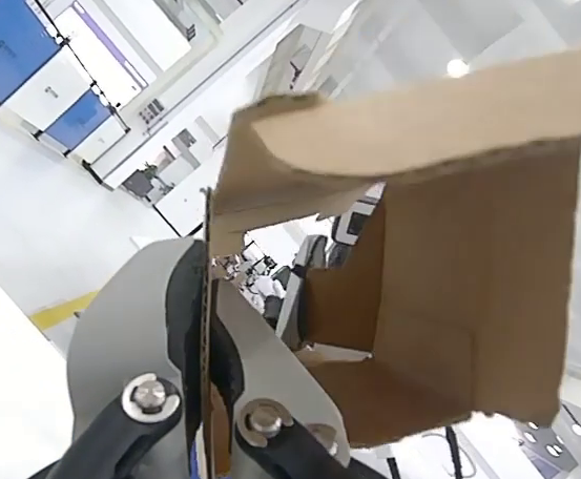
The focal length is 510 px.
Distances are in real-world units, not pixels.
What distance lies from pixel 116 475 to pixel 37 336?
0.52 m

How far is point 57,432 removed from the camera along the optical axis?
421 millimetres

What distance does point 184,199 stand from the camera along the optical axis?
24.018 feet

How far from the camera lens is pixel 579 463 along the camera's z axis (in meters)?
6.94

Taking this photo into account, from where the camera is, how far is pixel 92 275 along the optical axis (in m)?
3.96

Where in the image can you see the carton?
[476, 289]

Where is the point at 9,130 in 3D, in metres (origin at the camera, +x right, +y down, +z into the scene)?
(-2.908, -1.162, 4.949)

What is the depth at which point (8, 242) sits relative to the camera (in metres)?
2.87

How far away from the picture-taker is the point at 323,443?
87 mm

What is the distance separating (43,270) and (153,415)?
3333mm

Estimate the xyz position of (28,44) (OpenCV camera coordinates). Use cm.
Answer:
(-248.4, -188.8, 461.1)

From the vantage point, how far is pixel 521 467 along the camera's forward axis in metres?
6.98

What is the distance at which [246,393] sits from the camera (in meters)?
0.09

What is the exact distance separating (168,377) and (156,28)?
773.9 cm
